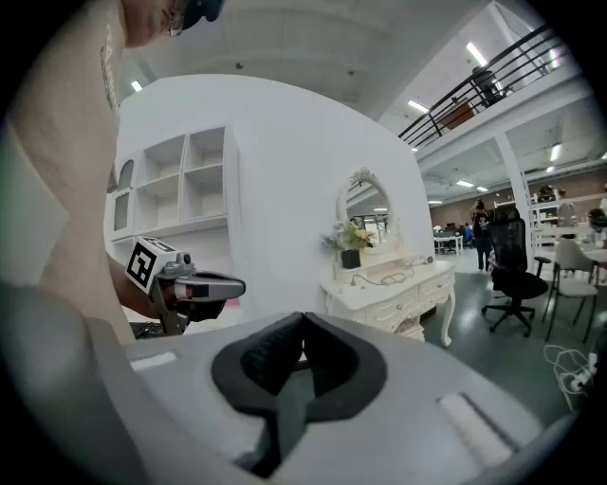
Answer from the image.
[request] Tell me how far into the scene the spot at [427, 278] sits, measured from the camera.
[reply] About 68.9 cm
[request] Looking at this photo, what's the depth of the spot at [379, 196]?
[reply] About 119.4 cm
[request] Tell me: the spot at [207, 219] or the spot at [404, 251], which is nearer the camera?
[reply] The spot at [207, 219]
[request] Give me the depth of the spot at [297, 206].
[reply] About 101.0 cm
[request] Say the depth of the spot at [408, 165].
[reply] About 124.7 cm
[request] What is the true 3D distance from the spot at [363, 124] to the spot at [379, 196]?
[reply] About 79.9 cm
